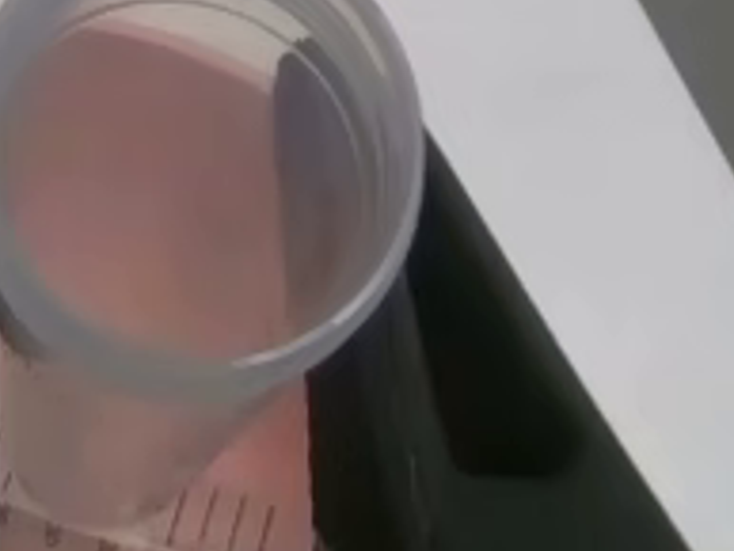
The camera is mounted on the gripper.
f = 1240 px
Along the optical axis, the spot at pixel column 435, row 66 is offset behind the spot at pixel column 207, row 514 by 7 cm.
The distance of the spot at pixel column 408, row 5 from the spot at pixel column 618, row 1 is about 5 cm.
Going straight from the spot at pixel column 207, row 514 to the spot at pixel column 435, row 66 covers 12 cm.
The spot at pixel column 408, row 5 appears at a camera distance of 30 cm.
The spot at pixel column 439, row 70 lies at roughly 29 cm from the camera.
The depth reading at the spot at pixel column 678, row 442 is 28 cm.
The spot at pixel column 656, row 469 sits 27 cm from the camera.
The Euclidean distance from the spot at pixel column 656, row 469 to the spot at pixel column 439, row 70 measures 10 cm.
